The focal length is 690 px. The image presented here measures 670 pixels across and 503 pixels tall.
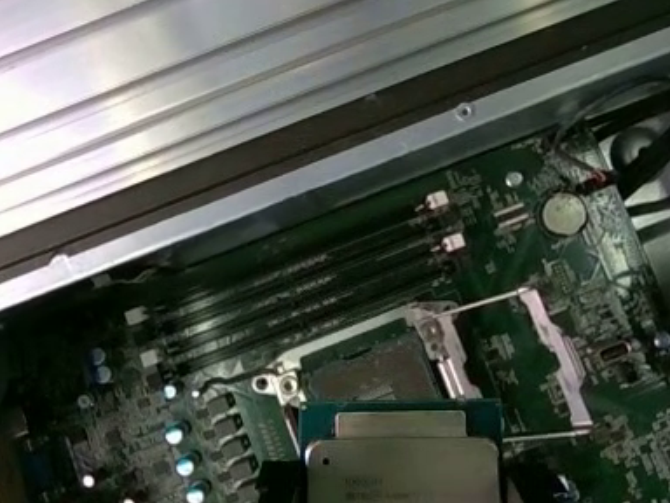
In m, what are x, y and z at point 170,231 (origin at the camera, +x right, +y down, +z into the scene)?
(-0.044, -0.006, 0.184)

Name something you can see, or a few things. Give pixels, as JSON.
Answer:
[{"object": "cpu cover", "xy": [557, 353]}]

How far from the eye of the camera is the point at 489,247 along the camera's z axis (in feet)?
1.073

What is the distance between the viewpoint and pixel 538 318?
0.899 ft

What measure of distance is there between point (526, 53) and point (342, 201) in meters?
0.148

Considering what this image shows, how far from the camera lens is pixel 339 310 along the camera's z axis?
329 millimetres

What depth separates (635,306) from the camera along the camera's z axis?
12.67 inches

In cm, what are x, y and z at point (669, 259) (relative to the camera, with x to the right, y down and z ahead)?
(16.5, 0.4, 33.5)

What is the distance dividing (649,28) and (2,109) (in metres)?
0.326

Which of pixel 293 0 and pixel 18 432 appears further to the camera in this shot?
pixel 293 0

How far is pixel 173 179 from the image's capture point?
0.607 ft

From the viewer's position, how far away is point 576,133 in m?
0.325

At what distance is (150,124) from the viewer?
1.197 ft

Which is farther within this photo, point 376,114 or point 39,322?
point 39,322

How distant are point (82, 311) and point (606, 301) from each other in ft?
0.815

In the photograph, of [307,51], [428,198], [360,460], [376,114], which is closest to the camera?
[360,460]

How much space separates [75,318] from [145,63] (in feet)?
0.452

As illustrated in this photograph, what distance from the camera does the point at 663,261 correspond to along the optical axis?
1.101 ft
